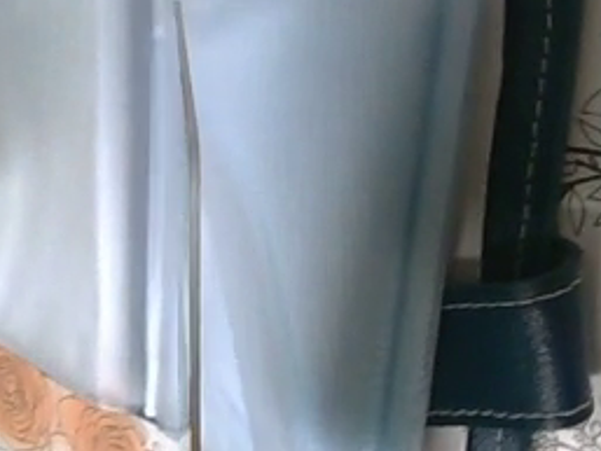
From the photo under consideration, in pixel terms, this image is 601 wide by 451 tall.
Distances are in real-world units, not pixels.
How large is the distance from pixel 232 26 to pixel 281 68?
1.3cm

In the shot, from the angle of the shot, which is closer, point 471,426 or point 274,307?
point 471,426

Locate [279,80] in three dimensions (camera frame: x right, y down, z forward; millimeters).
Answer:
(-4, -24, 150)

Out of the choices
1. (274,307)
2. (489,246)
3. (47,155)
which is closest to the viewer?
(489,246)

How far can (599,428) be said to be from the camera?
13.9 centimetres

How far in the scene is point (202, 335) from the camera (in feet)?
0.570

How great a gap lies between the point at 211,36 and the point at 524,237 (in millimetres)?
64

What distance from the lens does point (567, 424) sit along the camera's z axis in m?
0.132

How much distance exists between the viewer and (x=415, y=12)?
132 mm

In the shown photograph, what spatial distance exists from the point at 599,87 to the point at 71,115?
0.348ft

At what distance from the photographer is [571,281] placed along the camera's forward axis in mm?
128

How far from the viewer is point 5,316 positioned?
0.220m

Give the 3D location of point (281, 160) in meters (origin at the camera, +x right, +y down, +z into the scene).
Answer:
(-0.003, -0.011, 0.153)

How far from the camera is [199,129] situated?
164 mm

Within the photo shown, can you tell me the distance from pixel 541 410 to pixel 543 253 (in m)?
0.022

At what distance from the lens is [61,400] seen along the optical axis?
0.226m

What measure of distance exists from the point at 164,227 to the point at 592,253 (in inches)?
3.12

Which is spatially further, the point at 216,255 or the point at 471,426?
the point at 216,255

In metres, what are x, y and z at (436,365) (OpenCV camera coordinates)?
(0.020, 0.021, 0.140)

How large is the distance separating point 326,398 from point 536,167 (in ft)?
0.174

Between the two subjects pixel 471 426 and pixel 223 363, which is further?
pixel 223 363

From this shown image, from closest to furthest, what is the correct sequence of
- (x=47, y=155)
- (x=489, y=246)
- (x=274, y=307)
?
(x=489, y=246) → (x=274, y=307) → (x=47, y=155)

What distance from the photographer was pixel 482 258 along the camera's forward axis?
5.35 inches
